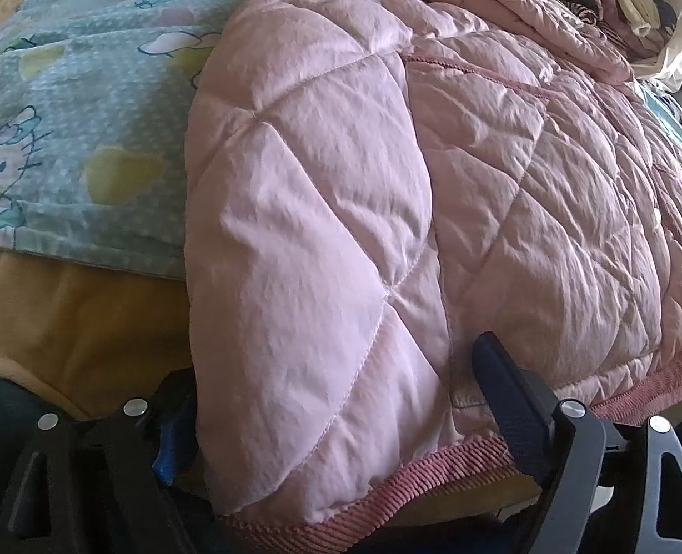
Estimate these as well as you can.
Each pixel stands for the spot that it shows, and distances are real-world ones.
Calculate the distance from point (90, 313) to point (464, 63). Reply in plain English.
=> Roughly 0.204 metres in a straight line.
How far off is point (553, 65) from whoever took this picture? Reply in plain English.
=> It's roughly 0.224 metres from the lens.
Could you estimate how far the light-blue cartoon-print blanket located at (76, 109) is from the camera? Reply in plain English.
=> It's 0.114 metres away.
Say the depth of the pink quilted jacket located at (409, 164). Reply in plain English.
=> I'd say 0.105 metres.
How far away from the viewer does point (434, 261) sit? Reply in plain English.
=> Close to 0.106 metres.
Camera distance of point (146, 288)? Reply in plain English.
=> About 0.101 metres from the camera.
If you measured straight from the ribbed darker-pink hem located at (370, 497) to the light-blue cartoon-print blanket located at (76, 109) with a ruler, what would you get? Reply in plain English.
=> roughly 0.197 metres
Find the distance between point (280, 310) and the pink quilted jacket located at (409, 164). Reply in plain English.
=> I'd say 0.066 metres.
